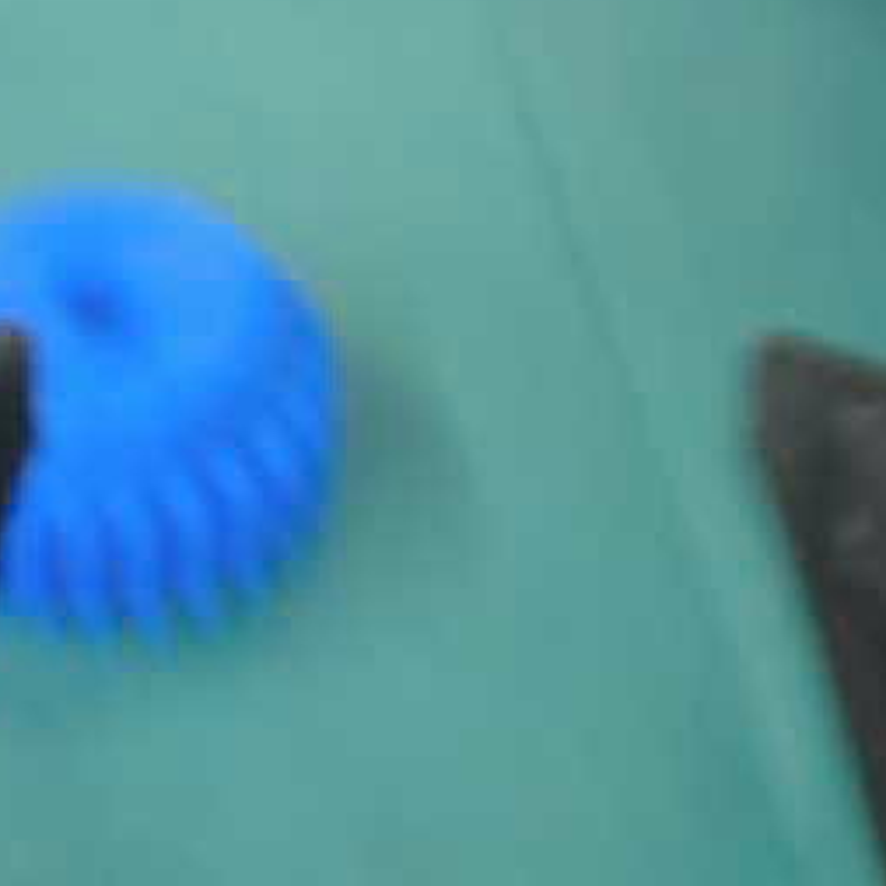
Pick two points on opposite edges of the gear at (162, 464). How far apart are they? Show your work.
Physical size ≈ 7.9 cm
Edge pixels: (33, 197), (233, 610)
Size in pixels = √((233 - 33)² + (610 - 197)²) = 459 px
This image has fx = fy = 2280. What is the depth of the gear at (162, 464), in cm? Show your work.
Depth = focal length · physical size / size in pixels = 2280 · 7.9 / 459 = 39.2 cm
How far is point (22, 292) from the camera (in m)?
0.38
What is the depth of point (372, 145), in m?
0.47
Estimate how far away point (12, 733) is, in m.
0.37
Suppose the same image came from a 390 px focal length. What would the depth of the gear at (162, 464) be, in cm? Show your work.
Depth = focal length · physical size / size in pixels = 390 · 7.9 / 459 = 6.7 cm
